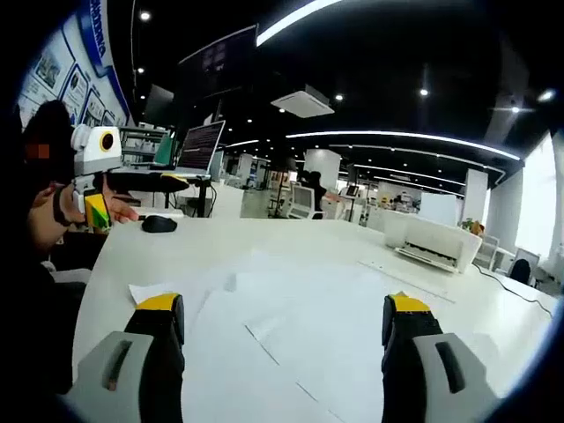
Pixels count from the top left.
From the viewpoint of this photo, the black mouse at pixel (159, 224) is 15.6 in away.
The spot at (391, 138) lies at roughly 160.4 in from the camera.
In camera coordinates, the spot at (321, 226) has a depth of 32.9 in.
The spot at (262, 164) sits 201.1 in from the camera.
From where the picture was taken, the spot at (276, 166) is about 191.4 in away.
